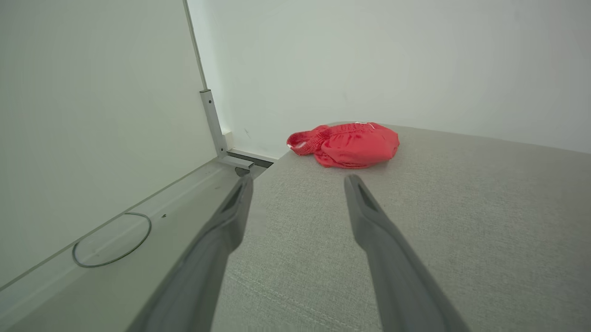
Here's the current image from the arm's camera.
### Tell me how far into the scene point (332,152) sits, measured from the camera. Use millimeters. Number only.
366

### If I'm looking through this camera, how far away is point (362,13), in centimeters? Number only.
60.5

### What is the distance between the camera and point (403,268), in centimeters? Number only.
6.4

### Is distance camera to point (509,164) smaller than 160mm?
No.

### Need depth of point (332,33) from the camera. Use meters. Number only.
0.664

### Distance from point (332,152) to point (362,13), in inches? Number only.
19.3

